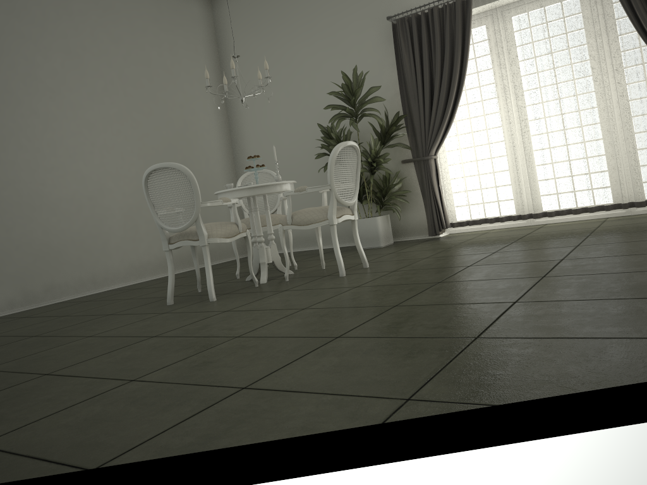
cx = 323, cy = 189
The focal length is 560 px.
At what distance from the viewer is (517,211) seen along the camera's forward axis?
6.08 metres

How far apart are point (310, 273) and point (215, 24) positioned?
4.93 meters

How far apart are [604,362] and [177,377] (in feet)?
4.94

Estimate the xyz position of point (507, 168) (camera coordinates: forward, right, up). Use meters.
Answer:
(6.05, 2.00, 0.23)

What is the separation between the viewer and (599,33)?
549 cm

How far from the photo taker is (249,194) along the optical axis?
4644 millimetres

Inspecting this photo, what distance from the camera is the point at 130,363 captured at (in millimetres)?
2516

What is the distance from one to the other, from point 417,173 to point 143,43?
385 centimetres

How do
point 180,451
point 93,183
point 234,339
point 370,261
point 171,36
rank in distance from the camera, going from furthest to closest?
point 171,36, point 93,183, point 370,261, point 234,339, point 180,451

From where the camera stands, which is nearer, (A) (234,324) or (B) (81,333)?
(A) (234,324)

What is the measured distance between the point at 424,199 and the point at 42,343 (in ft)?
14.2

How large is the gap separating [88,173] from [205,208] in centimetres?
179

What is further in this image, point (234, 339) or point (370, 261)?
point (370, 261)

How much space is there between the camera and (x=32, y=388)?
2328mm

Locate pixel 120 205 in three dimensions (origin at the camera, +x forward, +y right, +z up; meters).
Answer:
(6.51, -2.37, -0.18)

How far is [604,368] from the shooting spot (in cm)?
158

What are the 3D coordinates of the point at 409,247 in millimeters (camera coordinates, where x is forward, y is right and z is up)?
(5844, 904, -609)

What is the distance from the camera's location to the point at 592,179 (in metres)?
5.65

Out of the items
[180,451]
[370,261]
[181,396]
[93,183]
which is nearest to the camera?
[180,451]

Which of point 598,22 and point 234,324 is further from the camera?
point 598,22

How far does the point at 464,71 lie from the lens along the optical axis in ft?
20.0

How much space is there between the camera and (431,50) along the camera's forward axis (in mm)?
6309

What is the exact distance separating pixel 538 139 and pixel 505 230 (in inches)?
41.8
